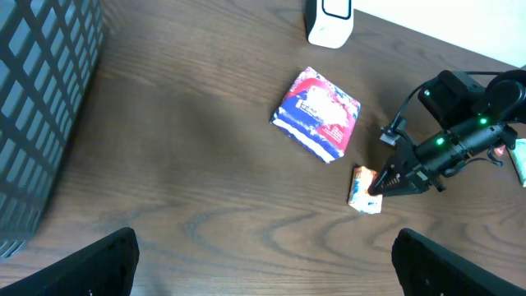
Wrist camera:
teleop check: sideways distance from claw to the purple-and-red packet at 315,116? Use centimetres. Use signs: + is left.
-8.7
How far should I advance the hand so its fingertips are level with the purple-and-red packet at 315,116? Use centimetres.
36.8
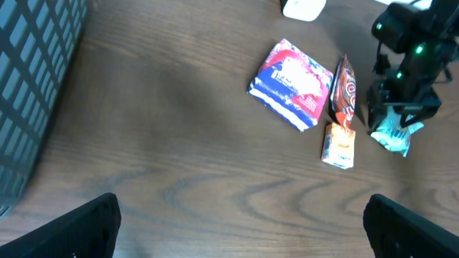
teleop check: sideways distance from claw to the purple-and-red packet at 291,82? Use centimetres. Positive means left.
-9.1
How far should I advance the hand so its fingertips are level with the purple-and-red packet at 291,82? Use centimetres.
37.4
